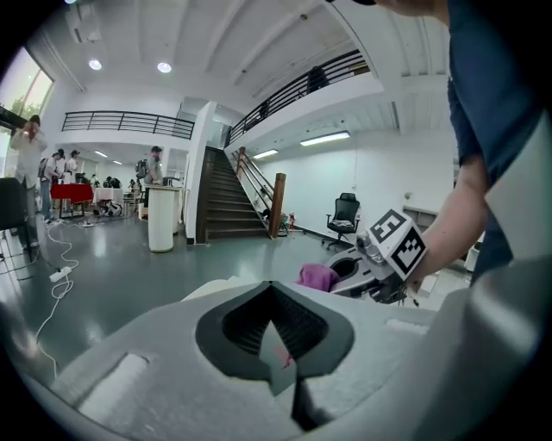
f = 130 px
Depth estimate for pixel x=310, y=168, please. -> 3.40 m
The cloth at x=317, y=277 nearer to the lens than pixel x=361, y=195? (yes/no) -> yes
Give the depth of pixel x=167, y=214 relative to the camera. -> 1.23 m
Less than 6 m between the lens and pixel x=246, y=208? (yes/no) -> yes
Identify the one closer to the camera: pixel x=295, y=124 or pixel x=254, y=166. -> pixel x=295, y=124
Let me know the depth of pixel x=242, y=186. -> 3.56 m
